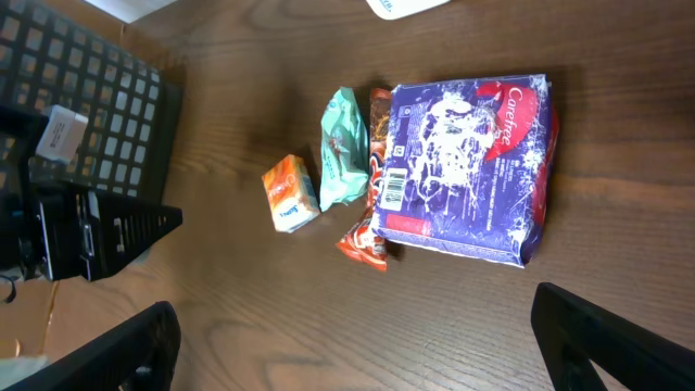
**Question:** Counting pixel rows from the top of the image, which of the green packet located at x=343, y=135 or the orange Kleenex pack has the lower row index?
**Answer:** The green packet.

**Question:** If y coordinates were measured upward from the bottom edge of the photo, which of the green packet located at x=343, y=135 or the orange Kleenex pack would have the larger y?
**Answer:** The green packet.

